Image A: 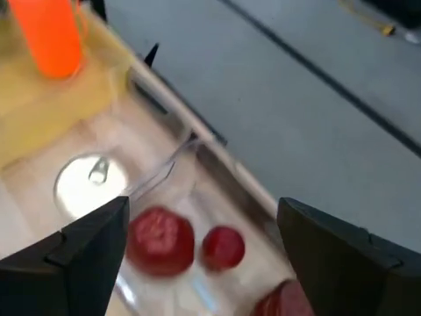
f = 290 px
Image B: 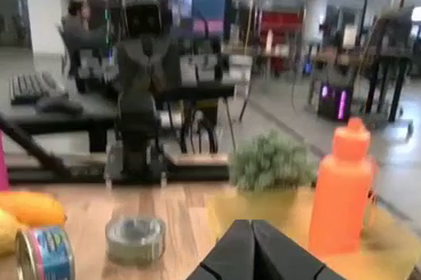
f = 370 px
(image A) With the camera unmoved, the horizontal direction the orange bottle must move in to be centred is right.
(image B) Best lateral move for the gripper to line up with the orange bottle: right.
